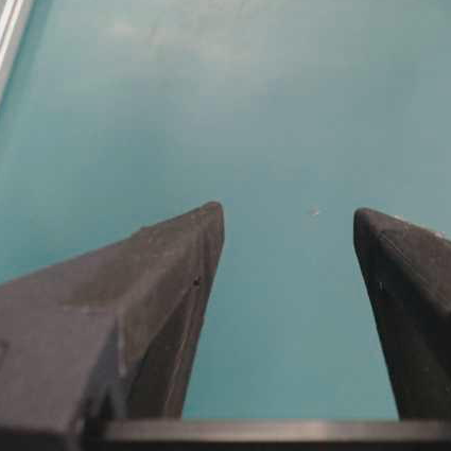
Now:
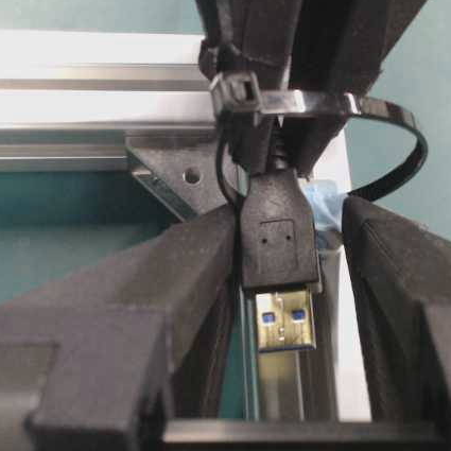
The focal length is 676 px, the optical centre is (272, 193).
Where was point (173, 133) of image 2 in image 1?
out of view
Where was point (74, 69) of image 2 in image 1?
out of view
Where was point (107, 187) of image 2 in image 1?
out of view
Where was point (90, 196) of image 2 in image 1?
out of view
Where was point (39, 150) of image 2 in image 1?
out of view
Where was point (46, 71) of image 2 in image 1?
out of view
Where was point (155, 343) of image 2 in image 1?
on the gripper
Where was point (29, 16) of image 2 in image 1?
out of view
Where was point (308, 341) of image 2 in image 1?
out of view
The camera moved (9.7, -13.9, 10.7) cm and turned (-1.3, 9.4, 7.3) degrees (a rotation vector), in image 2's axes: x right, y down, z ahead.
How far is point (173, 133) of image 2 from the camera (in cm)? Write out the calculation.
Same point in image 1: out of view, so can't triangulate
Depth by eye ≈ 18.1 cm
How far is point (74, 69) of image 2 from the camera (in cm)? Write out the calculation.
Same point in image 1: out of view, so can't triangulate
Depth by eye ≈ 17.8 cm
